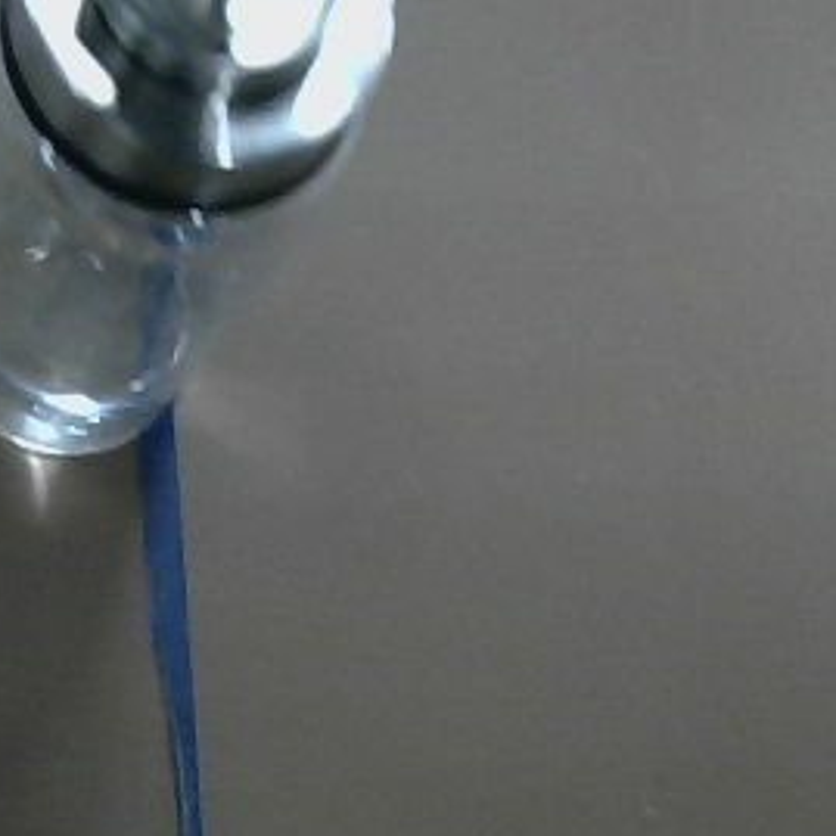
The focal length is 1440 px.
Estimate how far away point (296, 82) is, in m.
0.19
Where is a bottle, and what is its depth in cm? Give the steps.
Position in the image: (197, 4)
Edge pixels: (4, 54), (354, 123)
Apparent size = √((354 − 4)² + (123 − 54)²) = 357 px
Actual size ≈ 4.8 cm
Depth = focal length × actual size ÷ apparent size = 1440 × 4.8 ÷ 357 = 19.4 cm
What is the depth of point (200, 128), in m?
0.19
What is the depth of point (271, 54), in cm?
18.7
